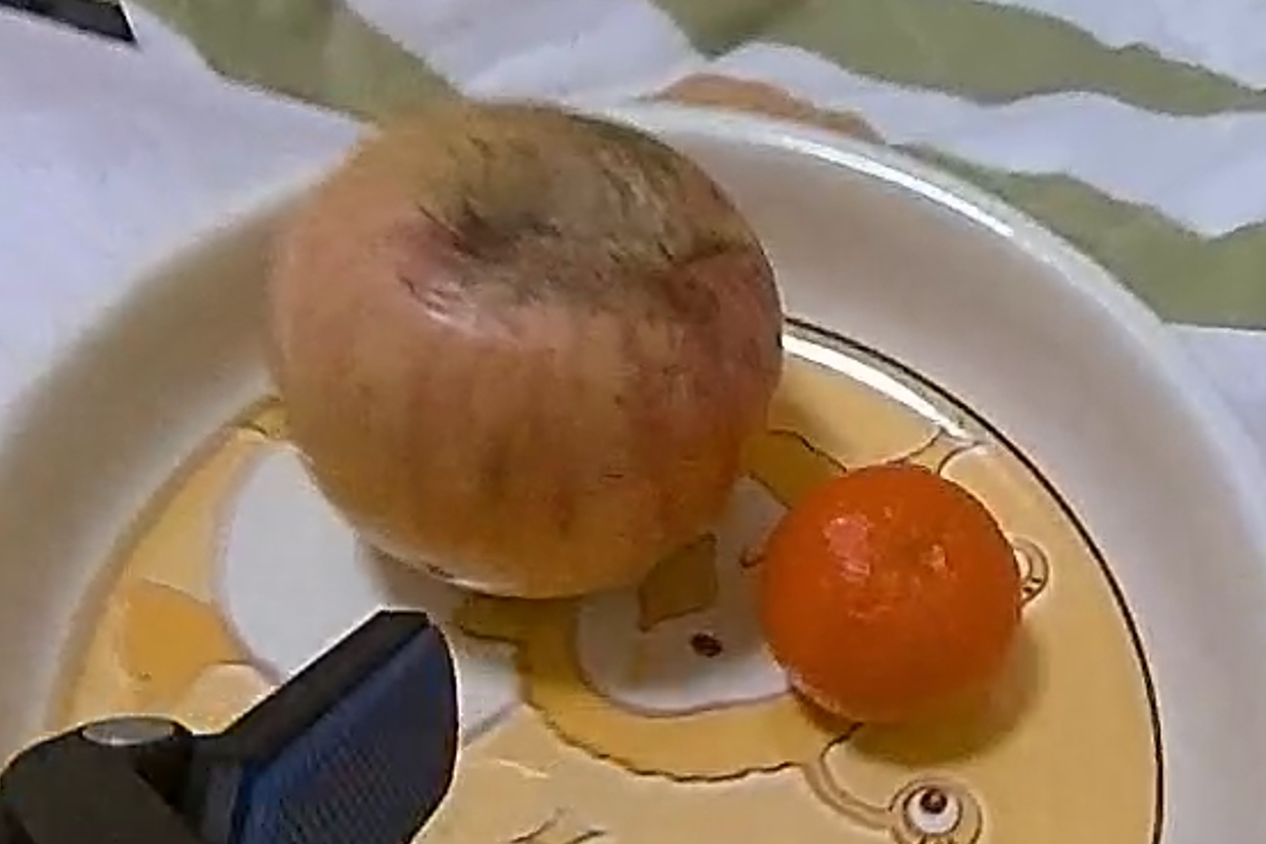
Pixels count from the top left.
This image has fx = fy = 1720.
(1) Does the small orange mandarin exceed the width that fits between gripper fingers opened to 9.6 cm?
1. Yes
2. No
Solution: 2
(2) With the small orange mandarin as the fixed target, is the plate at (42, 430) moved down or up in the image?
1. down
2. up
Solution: 1
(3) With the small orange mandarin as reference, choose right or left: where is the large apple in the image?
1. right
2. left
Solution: 2
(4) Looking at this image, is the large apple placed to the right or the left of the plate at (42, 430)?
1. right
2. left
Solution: 1
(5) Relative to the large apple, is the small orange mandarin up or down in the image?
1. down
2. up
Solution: 1
